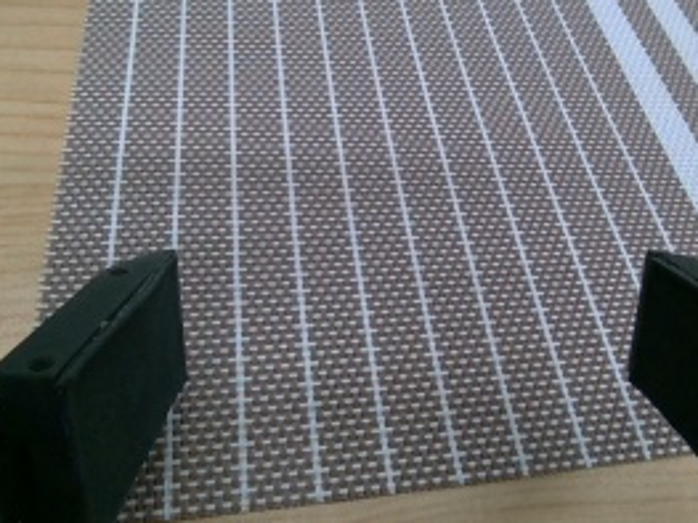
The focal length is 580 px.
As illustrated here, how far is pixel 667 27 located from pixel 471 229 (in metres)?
0.112

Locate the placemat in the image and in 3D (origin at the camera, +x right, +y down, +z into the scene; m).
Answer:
(394, 197), at (0.011, -0.015, 0.135)

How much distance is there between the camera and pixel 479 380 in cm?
11.5

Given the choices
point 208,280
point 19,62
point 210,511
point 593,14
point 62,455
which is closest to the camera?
point 62,455

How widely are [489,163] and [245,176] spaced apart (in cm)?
6.0

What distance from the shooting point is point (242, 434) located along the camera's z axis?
105mm

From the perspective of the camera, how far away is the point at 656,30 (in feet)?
0.592

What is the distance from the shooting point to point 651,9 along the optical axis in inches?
7.34

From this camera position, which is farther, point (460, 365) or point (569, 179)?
point (569, 179)

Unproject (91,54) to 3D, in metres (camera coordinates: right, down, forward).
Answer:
(-0.066, -0.053, 0.147)

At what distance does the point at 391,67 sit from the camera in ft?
0.515

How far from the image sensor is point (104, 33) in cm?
15.2

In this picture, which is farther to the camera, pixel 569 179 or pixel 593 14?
pixel 593 14

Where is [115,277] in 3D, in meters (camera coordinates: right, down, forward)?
(-0.034, 0.002, 0.083)

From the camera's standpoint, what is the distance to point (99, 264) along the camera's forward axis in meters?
0.119

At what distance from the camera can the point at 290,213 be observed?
130mm

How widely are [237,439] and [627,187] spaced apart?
11.2 cm
